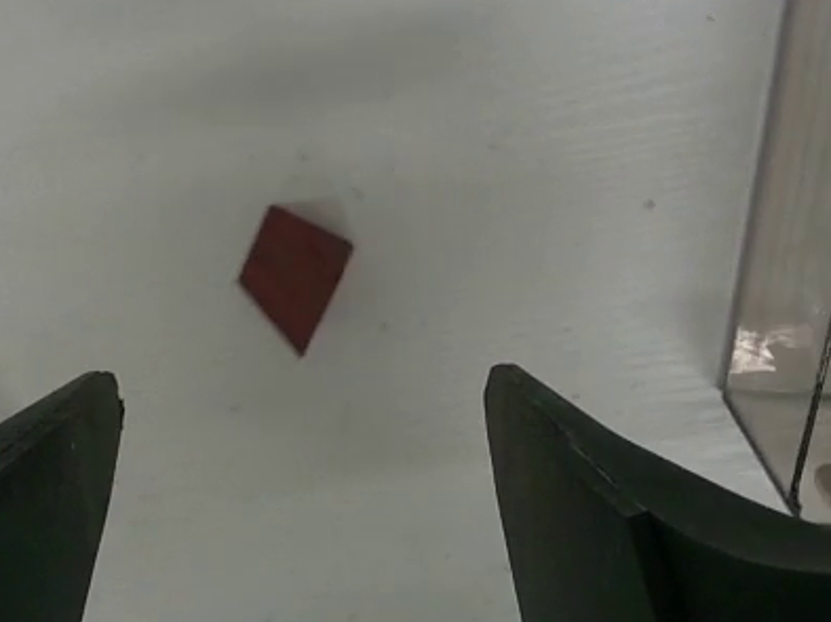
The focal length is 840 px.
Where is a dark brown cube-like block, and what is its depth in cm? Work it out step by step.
Pixel: (296, 262)
Edges: (268, 317), (313, 224)
Size in pixels = sqrt((313 - 268)^2 + (317 - 224)^2) = 103 px
True size: about 3.3 cm
Distance = focal length * true size / size in pixels = 840 * 3.3 / 103 = 26.9 cm
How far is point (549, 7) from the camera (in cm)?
22.8
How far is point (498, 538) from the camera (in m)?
0.29
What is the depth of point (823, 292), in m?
0.24
